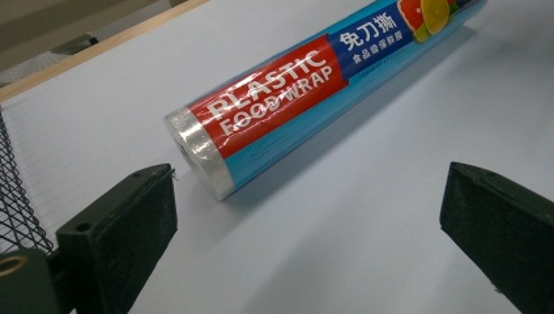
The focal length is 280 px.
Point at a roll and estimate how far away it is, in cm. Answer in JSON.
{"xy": [314, 92], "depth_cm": 18.1}
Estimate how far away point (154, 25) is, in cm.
44.0
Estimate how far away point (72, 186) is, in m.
0.21
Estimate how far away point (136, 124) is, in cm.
25.2
